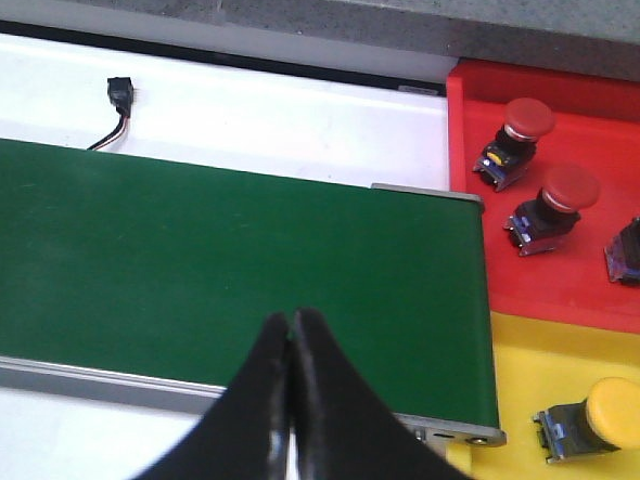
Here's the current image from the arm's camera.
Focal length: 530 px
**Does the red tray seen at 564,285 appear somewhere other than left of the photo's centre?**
yes

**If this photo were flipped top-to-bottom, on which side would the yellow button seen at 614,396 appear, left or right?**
right

